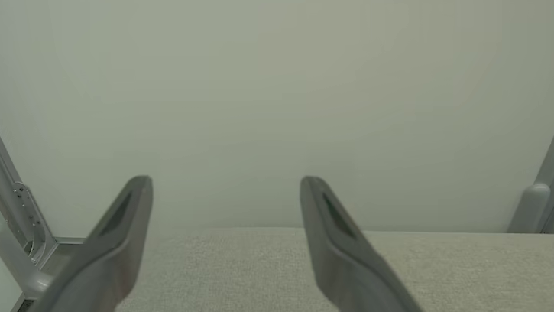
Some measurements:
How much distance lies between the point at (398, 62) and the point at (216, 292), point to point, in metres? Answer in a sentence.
The direct distance between the point at (398, 62) and the point at (216, 292) works out to 0.425 m.
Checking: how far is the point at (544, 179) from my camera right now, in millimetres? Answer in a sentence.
The distance between the lens and the point at (544, 179) is 690 mm.
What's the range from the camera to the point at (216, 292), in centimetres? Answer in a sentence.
The estimated depth of the point at (216, 292) from the camera is 34.0 cm.
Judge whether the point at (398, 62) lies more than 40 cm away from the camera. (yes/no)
Yes.
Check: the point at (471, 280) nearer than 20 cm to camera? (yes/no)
No.
